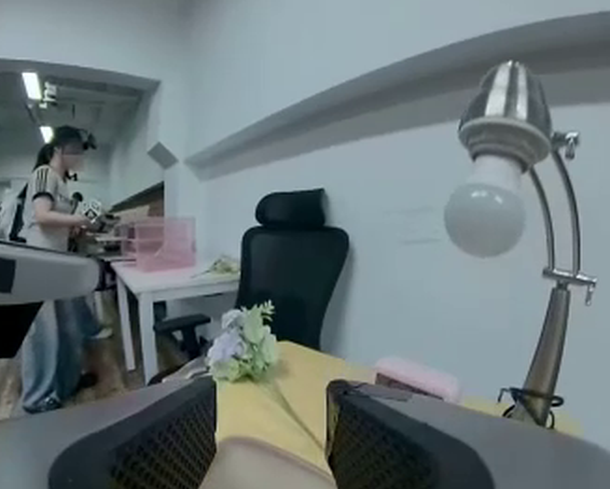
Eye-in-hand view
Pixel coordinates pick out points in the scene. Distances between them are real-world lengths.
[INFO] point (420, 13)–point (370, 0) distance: 20.2 cm
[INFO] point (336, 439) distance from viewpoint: 9.7 cm
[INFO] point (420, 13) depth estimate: 61.3 cm
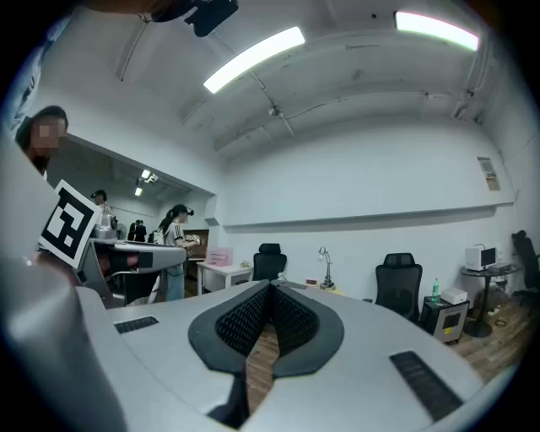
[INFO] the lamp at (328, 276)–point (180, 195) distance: 512.0 cm
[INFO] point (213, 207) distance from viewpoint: 239.7 cm
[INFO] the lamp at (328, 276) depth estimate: 102.0 cm
